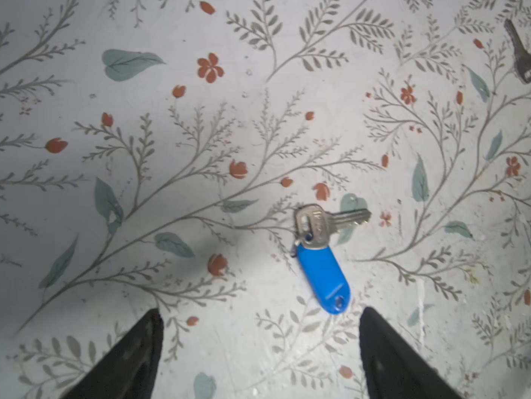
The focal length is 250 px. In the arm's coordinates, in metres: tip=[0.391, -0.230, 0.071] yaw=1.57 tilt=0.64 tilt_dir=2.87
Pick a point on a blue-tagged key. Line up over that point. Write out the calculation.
Blue-tagged key: at (318, 223)
Where the gripper would land: (238, 285)
Gap right in the picture ≈ 0.050 m
Gap up in the picture ≈ 0.033 m
Picture right, in the arm's axes = (cos(yaw), sin(yaw)) = (cos(1.57), sin(1.57)) = (0.001, 1.000)
Picture up, in the arm's axes = (-sin(yaw), cos(yaw)) = (-1.000, 0.001)
Move = gap right × picture right + gap up × picture up = 0.050 × (0.001, 1.000) + 0.033 × (-1.000, 0.001) = (-0.033, 0.050) m
New position = tip + move = (0.391, -0.230) + (-0.033, 0.050) = (0.358, -0.180) m
Distance to move = √((-0.033)² + 0.050²) = 0.060 m
Lined up before the move (within 0.02 m)? 0.060 ≥ 0.02, so no
